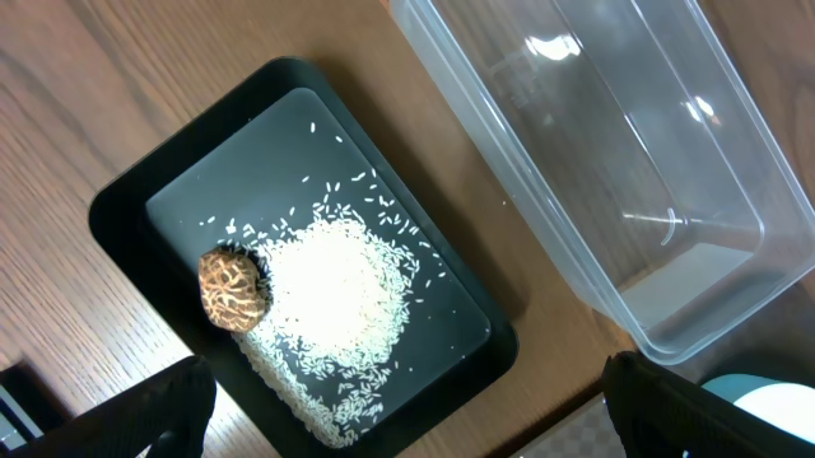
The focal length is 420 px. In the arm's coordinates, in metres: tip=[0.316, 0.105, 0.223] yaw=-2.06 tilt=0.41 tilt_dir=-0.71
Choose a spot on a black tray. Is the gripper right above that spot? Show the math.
Black tray: pixel (154, 208)
Spot straight below the gripper: (381, 256)
Offset right in the picture ≈ -0.172 m
Offset up in the picture ≈ 0.036 m
Picture right, in the arm's axes = (cos(yaw), sin(yaw)) = (cos(-2.06), sin(-2.06)) = (-0.470, -0.883)
Picture up, in the arm's axes = (-sin(yaw), cos(yaw)) = (0.883, -0.470)
Move = offset right * picture right + offset up * picture up = -0.172 * (-0.470, -0.883) + 0.036 * (0.883, -0.470) = (0.113, 0.135) m
New position = tip + move = (0.316, 0.105) + (0.113, 0.135) = (0.429, 0.240) m
Distance to move = sqrt(0.113^2 + 0.135^2) = 0.176 m
Lined up (within 0.02 m)? 0.176 >= 0.02, so no
